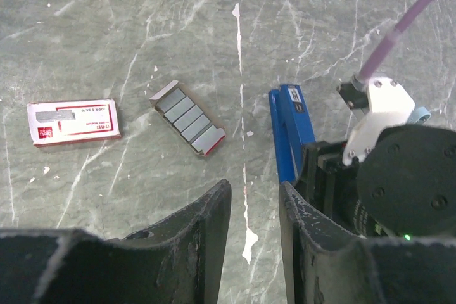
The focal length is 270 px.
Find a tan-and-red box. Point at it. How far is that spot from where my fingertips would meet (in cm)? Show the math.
Where the fingertips would meet: pixel (254, 185), depth ≈ 14.9 cm
Tan-and-red box: pixel (80, 120), depth ≈ 24.9 cm
Forward = object depth - fingertip depth = 24.9 - 14.9 = 10.0 cm
Right of the fingertips ≈ -16.3 cm
Down from the fingertips ≈ -4.8 cm
Distance = sqrt(forward^2 + right^2 + down^2) = sqrt(10.0^2 + (-16.3)^2 + (-4.8)^2) = 19.7 cm
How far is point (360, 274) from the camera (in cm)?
3.6
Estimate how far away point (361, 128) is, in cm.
21.8
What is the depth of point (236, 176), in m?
0.322
